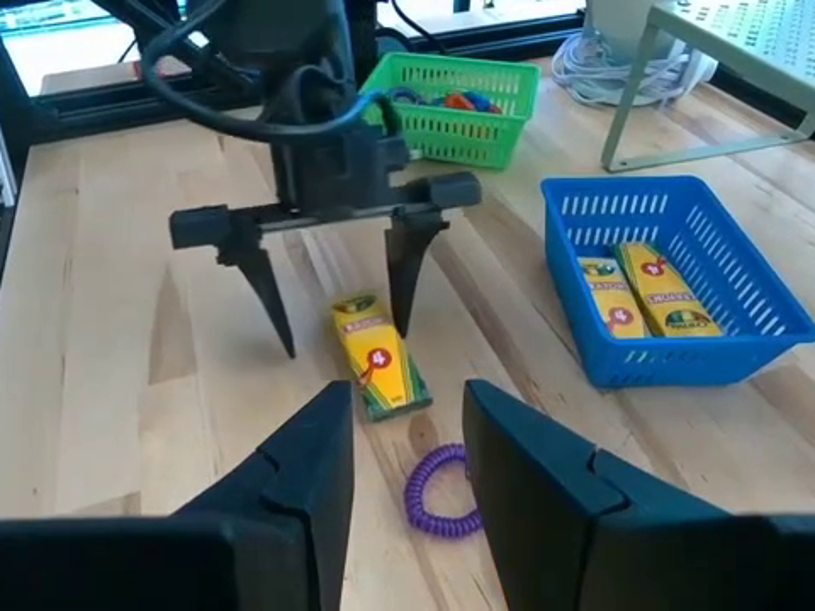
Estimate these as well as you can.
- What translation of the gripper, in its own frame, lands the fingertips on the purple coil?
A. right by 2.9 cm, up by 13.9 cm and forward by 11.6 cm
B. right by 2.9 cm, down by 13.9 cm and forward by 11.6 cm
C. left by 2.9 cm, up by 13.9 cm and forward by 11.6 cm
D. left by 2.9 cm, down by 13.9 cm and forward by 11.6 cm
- B. right by 2.9 cm, down by 13.9 cm and forward by 11.6 cm
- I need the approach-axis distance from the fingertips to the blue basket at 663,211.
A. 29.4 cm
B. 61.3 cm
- A. 29.4 cm
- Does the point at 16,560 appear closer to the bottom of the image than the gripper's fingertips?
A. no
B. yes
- B. yes
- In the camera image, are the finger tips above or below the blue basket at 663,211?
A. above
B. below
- B. below
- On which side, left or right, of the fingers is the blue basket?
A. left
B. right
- B. right
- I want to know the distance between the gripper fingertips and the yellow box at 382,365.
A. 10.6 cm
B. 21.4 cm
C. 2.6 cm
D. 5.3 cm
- B. 21.4 cm
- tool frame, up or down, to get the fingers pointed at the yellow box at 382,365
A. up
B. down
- B. down
